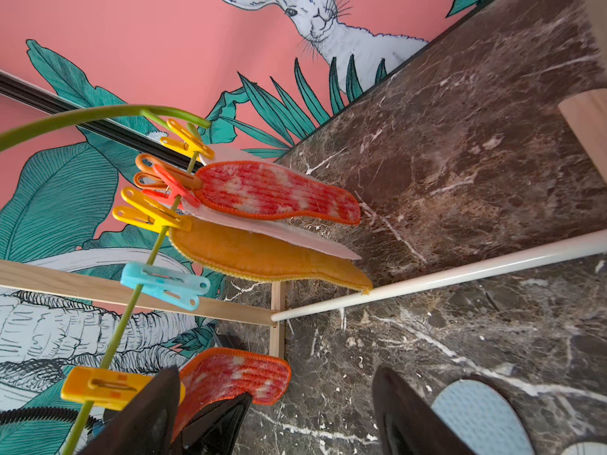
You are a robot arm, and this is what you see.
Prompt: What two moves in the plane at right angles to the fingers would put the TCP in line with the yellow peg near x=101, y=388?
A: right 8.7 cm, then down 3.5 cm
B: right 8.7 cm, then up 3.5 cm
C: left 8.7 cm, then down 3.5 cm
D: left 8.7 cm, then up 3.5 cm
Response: C

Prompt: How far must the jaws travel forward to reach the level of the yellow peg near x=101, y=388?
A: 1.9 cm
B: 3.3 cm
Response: A

